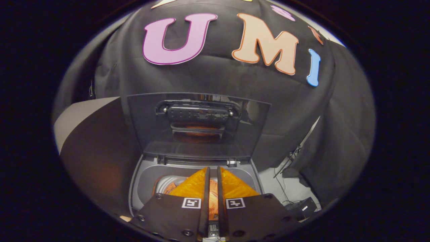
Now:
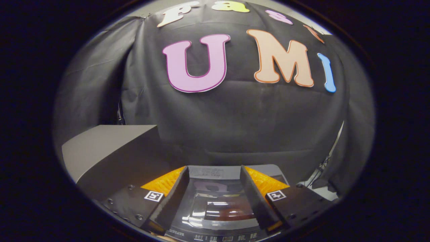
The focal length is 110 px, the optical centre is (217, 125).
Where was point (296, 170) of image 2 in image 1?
[265, 155]
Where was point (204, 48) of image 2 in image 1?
[187, 25]
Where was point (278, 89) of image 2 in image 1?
[255, 71]
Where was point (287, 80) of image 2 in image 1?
[267, 63]
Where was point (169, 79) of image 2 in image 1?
[143, 52]
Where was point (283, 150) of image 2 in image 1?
[252, 131]
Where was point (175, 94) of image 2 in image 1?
[147, 67]
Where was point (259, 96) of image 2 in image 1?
[233, 74]
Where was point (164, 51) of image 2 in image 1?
[146, 27]
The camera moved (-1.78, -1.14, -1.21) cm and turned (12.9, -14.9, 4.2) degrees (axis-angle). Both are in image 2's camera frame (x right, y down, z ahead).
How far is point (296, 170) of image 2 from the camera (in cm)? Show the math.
Same point in image 1: (265, 155)
Lens distortion: too large to triangulate
Depth ≈ 54.0 cm
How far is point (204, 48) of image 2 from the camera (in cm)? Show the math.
Same point in image 1: (187, 25)
Lens distortion: too large to triangulate
Depth ≈ 33.1 cm
